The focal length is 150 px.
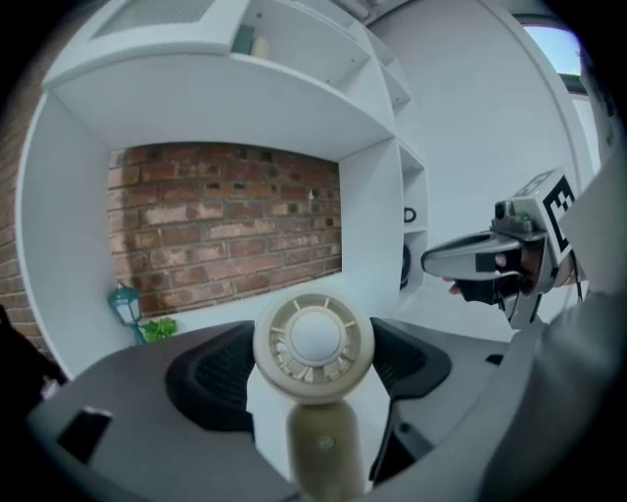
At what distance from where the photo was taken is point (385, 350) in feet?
0.210

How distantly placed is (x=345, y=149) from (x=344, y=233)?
29.4 centimetres

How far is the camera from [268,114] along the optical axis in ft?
0.797

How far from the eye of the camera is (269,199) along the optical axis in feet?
1.581

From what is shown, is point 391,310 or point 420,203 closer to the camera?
point 391,310

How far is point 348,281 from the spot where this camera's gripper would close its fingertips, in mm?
482

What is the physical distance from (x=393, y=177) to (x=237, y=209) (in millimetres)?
466

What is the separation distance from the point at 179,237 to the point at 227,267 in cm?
16.8

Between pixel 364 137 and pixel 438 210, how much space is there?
45.3 cm

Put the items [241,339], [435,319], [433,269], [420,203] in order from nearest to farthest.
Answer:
[241,339] < [433,269] < [435,319] < [420,203]

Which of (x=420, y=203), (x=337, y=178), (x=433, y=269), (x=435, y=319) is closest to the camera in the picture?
(x=433, y=269)

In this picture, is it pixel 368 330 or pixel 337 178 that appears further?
pixel 337 178

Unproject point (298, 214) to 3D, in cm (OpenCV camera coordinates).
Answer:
(-5.7, -13.0, 55.2)

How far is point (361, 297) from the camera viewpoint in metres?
0.516

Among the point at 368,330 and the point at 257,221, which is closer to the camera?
the point at 368,330

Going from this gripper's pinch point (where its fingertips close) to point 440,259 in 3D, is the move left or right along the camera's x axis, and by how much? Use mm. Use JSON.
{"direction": "right", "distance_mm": 125}

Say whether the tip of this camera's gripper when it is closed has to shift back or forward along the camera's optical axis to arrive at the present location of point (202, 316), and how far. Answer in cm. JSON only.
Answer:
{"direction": "forward", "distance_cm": 21.0}

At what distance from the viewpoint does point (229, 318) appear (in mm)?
362

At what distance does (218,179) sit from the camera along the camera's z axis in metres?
0.380

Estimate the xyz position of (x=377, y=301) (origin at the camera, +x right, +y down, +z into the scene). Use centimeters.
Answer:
(21.5, 17.8, 46.1)

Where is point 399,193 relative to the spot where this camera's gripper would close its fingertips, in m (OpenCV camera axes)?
(0.223, -0.202, 0.245)

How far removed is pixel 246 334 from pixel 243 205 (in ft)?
1.483

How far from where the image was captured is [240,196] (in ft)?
1.396

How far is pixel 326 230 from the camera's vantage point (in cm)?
64.2

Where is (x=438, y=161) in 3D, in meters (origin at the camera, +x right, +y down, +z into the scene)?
(0.535, -0.375, 0.471)

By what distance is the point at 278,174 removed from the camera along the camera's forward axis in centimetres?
48.6

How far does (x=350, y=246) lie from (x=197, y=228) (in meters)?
0.501
